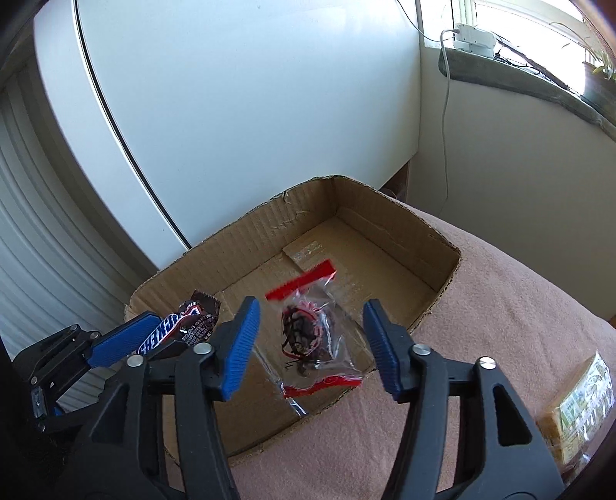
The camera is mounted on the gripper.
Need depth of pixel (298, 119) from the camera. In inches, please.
10.4 inches
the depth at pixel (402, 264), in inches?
8.8 inches
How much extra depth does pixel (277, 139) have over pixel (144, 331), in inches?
5.7 inches
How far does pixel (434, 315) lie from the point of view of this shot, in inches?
7.3 inches
